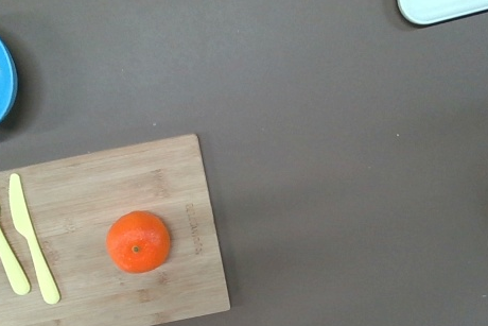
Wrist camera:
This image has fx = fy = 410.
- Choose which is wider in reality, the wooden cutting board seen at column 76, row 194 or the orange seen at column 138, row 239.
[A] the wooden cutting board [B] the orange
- A
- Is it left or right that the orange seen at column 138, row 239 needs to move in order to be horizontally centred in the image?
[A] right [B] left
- A
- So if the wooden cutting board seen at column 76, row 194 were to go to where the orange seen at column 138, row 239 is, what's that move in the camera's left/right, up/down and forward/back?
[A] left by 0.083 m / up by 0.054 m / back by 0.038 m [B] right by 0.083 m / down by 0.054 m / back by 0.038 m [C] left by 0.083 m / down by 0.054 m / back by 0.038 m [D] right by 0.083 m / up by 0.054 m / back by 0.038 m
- B
